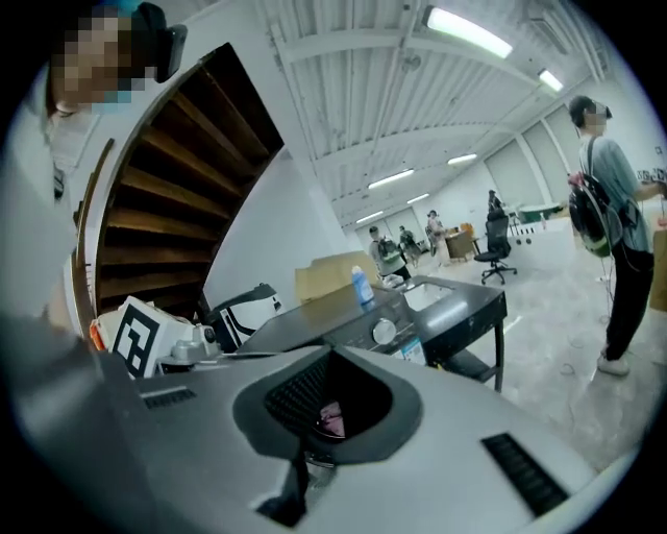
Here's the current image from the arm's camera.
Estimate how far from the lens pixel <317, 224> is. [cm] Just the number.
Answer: 156.0
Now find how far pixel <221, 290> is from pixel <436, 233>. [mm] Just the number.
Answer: 4703
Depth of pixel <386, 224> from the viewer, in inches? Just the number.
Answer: 186.9
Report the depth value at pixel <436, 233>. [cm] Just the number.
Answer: 374.0
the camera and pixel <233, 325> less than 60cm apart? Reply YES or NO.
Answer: NO
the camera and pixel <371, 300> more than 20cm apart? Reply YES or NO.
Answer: YES
